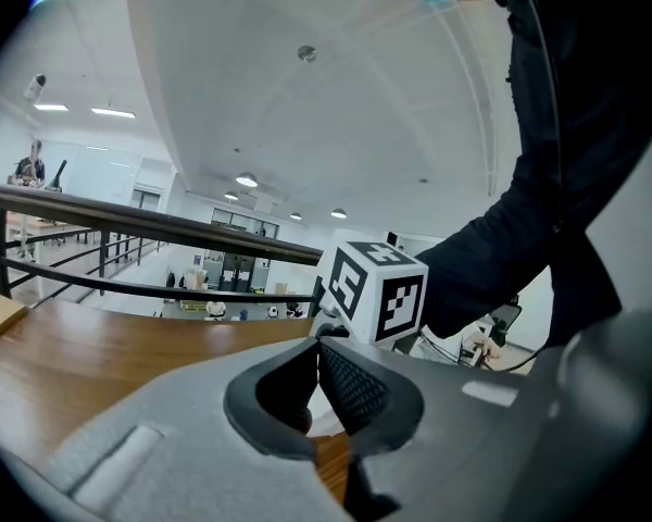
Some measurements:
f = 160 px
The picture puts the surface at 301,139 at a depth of 3.46 m.
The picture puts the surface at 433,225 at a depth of 4.53 m.
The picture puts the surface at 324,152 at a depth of 3.90 m.
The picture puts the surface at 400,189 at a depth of 4.79 m.
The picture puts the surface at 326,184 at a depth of 5.70 m.
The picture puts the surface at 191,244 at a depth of 0.42 m.
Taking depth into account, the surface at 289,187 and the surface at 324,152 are 3.00 m apart.
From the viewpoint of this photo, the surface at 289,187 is 6.49 m away.
